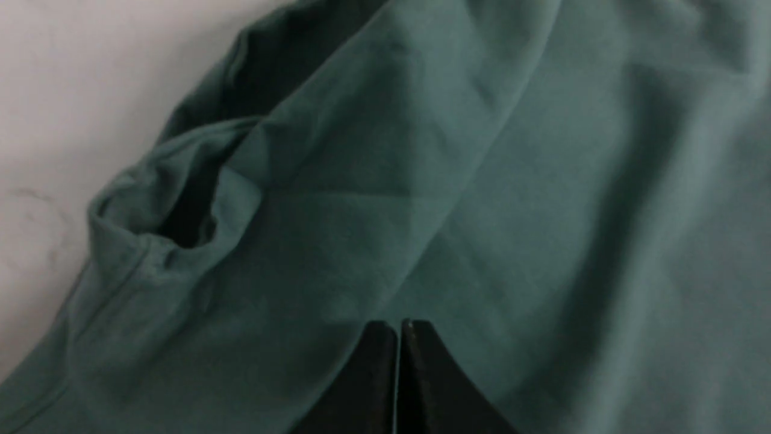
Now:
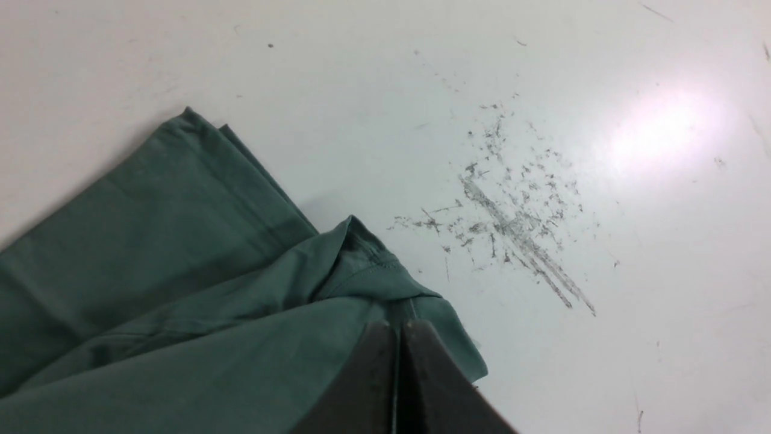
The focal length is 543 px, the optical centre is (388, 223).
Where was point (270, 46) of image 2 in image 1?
out of view
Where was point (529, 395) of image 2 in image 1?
out of view
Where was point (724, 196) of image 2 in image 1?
out of view
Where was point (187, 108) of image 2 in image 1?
out of view
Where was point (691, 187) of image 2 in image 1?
out of view
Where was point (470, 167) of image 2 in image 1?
out of view
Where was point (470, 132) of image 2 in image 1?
out of view
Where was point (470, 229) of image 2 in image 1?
out of view
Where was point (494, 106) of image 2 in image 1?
out of view
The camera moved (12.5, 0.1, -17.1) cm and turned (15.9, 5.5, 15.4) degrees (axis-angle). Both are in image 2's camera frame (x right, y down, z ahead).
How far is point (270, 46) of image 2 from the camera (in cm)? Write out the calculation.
Same point in image 1: out of view, so can't triangulate
Estimated depth ≈ 39.6 cm
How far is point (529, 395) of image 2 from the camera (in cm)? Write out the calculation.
Same point in image 1: out of view, so can't triangulate
Estimated depth ≈ 40.1 cm
